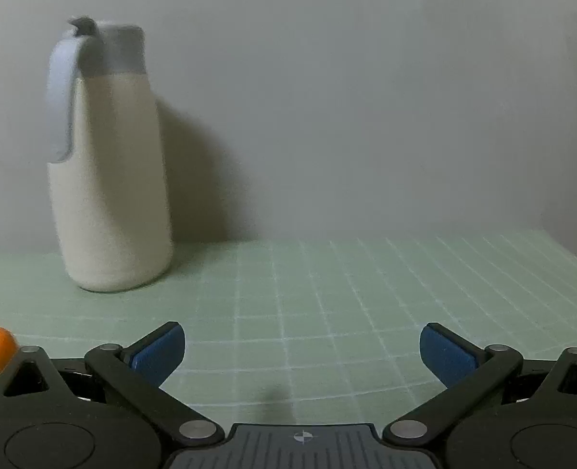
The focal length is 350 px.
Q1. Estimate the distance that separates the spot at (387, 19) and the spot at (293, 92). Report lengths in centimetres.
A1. 16.5 cm

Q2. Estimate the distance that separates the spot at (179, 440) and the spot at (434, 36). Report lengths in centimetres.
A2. 52.3 cm

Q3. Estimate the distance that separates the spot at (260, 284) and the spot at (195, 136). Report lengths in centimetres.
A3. 21.5 cm

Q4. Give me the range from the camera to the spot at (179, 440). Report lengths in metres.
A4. 0.054 m

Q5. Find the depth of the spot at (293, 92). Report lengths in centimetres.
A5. 43.3 cm

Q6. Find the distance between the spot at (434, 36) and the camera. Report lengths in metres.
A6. 0.414 m

